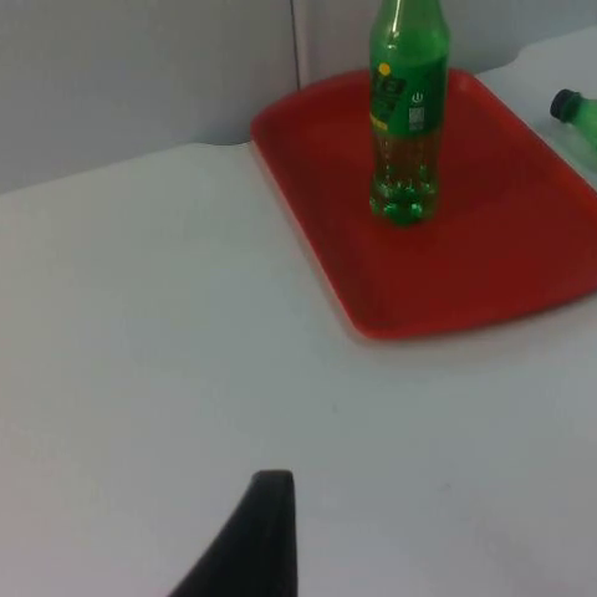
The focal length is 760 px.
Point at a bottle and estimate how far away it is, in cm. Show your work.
Position in the image: (411, 36)
Edge pixels: (371, 112), (443, 112)
Apparent size = 443 - 371 = 72 px
Real size ≈ 5.7 cm
Distance from the camera = focal length * real size / apparent size = 760 * 5.7 / 72 = 60.2 cm
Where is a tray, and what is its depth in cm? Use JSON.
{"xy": [524, 239], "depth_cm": 65.7}
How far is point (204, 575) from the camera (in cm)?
8.5
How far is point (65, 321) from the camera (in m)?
0.616
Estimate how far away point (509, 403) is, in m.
0.537
